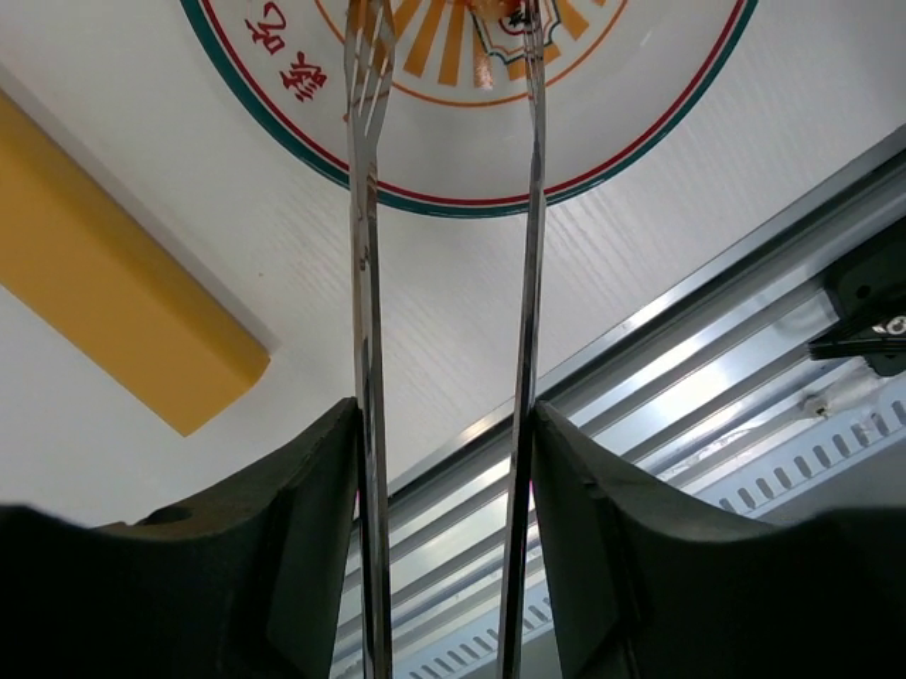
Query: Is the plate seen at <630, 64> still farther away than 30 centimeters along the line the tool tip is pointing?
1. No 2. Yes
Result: 1
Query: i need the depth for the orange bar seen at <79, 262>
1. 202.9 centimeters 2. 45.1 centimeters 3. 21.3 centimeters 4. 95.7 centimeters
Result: 3
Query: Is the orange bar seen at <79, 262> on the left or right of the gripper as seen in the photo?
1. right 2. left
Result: 2
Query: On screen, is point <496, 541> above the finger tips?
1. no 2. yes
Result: 1
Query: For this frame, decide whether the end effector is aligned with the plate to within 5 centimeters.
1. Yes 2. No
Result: 2
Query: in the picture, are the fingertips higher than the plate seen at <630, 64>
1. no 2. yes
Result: 1
